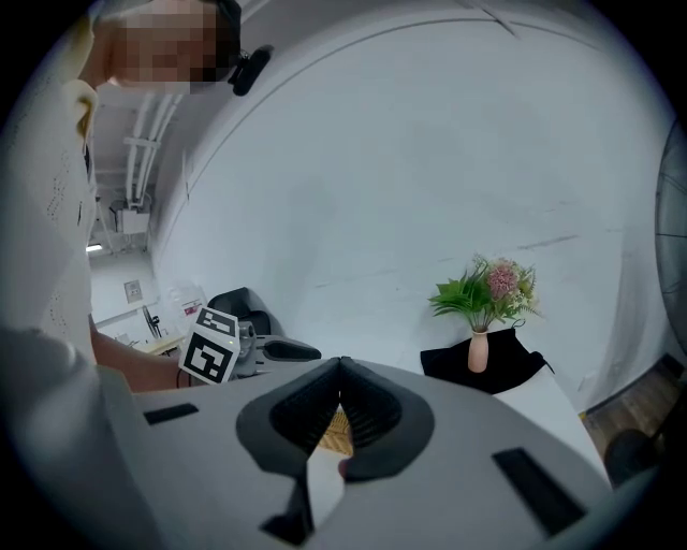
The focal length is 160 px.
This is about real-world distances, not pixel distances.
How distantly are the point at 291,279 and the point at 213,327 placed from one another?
1.797 ft

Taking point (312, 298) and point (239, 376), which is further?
point (312, 298)

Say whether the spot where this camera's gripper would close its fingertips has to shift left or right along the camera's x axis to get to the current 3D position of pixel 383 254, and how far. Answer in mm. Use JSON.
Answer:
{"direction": "right", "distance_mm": 141}

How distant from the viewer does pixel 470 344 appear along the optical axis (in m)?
0.365

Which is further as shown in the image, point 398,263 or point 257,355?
point 398,263

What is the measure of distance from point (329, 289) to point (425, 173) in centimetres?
51.9

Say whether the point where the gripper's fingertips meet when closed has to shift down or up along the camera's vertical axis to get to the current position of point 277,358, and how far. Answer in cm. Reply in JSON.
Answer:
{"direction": "down", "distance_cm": 6.3}

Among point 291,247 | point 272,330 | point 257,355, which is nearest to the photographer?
point 257,355

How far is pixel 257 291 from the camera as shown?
824 mm

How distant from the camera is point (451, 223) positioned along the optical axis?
410mm

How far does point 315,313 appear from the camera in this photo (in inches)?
26.81

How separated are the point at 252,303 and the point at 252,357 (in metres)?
0.777

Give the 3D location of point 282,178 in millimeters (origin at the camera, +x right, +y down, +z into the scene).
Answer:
(-259, -432, 618)

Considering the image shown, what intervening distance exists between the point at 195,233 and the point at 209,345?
1.504 m

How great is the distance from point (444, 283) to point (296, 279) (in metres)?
0.564

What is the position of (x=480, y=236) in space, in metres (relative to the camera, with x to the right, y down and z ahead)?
(0.398, -0.120, 0.379)

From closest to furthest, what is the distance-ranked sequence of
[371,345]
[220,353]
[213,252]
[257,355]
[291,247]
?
[220,353], [257,355], [371,345], [291,247], [213,252]

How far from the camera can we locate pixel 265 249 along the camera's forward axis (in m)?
0.734

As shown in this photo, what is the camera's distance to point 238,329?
19.9 cm

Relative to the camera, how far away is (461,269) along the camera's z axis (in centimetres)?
42.2

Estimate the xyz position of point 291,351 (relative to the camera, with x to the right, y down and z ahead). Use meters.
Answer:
(-0.084, 0.121, 0.249)

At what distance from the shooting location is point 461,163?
1.162 ft

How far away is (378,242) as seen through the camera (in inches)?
20.29

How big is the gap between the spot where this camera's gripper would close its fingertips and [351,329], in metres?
0.537

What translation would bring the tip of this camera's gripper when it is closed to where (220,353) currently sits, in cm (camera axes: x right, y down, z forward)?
(-12.9, 3.1, 4.0)

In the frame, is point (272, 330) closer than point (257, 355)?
No

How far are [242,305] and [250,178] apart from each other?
0.671 m
